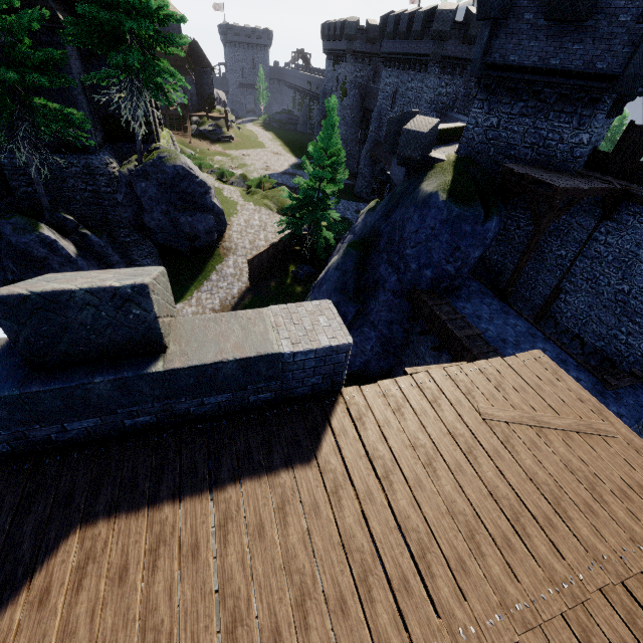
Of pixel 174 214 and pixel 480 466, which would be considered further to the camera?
pixel 174 214

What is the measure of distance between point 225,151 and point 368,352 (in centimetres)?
4755

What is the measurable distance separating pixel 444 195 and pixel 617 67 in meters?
6.45

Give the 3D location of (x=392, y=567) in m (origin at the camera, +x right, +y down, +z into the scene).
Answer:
(0.71, 2.47, 3.23)

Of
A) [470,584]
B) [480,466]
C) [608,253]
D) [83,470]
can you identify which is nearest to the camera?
[470,584]

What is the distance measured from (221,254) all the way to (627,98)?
2261 centimetres

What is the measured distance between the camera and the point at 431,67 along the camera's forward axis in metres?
27.8

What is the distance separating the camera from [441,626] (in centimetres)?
293

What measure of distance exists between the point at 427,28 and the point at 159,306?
3536cm

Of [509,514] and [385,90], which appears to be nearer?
[509,514]

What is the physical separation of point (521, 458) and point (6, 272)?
28309 mm

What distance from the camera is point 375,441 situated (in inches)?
169

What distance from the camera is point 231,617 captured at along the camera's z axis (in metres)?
2.85

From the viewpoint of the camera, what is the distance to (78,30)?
1398 cm

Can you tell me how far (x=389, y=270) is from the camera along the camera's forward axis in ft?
53.1

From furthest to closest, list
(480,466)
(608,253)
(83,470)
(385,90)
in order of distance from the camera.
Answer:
(385,90)
(608,253)
(480,466)
(83,470)

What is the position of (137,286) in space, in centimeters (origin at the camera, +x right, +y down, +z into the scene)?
(-183, -34, 320)

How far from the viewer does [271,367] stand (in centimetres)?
411

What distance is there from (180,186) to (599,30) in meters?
20.1

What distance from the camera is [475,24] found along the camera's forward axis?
83.9 feet

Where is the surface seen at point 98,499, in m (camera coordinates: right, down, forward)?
(-2.40, 1.92, 3.47)

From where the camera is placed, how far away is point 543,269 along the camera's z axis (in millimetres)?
16250

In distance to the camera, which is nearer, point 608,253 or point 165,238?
point 608,253
